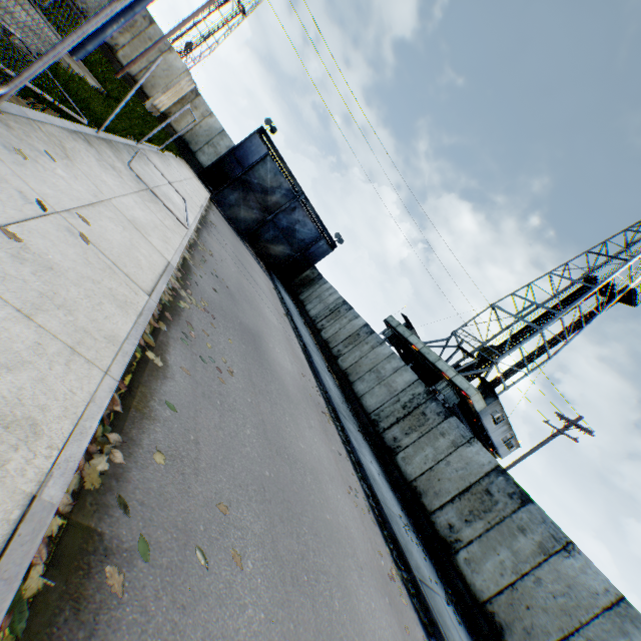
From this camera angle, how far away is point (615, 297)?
2883cm

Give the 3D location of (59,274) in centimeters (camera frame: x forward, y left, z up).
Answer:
(302, 245, 43)

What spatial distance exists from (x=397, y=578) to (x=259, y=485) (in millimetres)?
4484

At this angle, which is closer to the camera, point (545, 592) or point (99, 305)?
point (99, 305)

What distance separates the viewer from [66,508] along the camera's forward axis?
1981mm

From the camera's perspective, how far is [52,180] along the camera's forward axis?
406 centimetres

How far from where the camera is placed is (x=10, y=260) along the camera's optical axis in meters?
2.60

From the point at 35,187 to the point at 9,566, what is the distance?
151 inches

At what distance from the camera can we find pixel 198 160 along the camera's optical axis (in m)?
23.5

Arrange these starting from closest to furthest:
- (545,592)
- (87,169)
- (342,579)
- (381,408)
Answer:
(342,579)
(87,169)
(545,592)
(381,408)

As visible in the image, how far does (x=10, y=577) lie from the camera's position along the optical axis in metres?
1.42

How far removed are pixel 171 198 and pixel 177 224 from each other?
2162mm

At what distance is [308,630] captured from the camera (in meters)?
3.21

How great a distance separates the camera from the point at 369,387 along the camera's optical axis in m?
16.0

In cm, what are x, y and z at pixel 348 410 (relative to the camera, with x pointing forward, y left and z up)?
(1430, -123, -400)

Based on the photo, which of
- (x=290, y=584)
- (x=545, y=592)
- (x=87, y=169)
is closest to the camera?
(x=290, y=584)

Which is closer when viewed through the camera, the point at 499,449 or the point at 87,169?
the point at 87,169

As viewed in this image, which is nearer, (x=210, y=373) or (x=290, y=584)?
(x=290, y=584)

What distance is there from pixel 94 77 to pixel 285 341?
12400mm

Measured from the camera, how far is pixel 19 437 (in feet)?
5.96

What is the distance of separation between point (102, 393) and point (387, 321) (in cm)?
3193

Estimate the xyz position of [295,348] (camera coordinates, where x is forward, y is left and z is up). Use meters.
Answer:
(14.02, 1.07, -1.20)

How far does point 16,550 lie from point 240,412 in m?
3.57
